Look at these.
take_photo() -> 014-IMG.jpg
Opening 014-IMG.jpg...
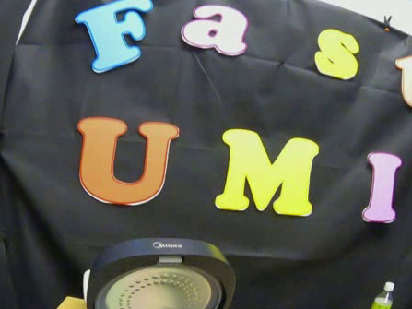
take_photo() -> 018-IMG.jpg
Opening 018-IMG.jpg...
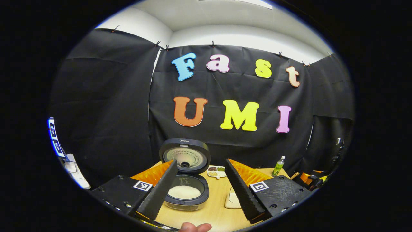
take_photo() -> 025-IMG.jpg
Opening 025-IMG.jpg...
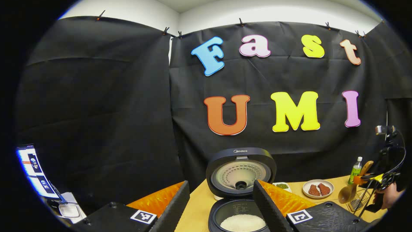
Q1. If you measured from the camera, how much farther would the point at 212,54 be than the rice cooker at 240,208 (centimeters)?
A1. 53.1

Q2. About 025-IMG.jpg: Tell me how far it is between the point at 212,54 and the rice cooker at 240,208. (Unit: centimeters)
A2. 105.1

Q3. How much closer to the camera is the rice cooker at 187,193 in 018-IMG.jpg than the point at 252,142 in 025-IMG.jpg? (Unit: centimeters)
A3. 47.8

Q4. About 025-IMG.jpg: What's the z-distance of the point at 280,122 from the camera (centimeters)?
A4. 77.5

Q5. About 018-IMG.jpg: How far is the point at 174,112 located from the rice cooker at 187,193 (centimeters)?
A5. 75.2

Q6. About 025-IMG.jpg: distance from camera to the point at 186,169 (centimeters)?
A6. 102.1

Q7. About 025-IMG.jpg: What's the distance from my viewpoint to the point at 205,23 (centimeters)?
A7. 96.8

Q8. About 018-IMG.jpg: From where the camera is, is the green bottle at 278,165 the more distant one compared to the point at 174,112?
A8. Nope

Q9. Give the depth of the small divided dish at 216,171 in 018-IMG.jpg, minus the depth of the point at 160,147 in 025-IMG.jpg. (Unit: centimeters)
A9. -24.0

